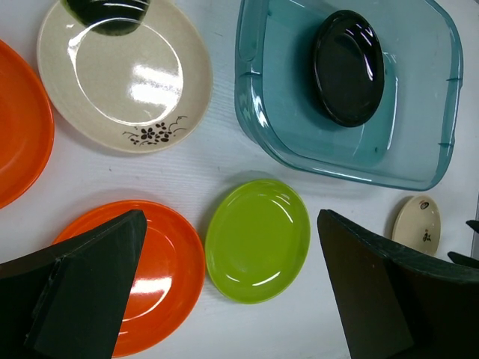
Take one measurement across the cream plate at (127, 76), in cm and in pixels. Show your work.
True size ≈ 15.0 cm
Edges: (41, 76), (212, 76)
Size in pixels = 212 - 41 = 171 px
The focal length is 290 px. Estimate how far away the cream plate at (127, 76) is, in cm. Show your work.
Distance from the camera = focal length · true size / size in pixels = 290 · 15.0 / 171 = 25.4 cm
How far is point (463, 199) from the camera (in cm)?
64.2
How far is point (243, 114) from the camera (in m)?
0.262
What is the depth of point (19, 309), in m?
0.068
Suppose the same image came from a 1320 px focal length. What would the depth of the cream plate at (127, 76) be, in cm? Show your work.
Distance from the camera = focal length · true size / size in pixels = 1320 · 15.0 / 171 = 115.8 cm
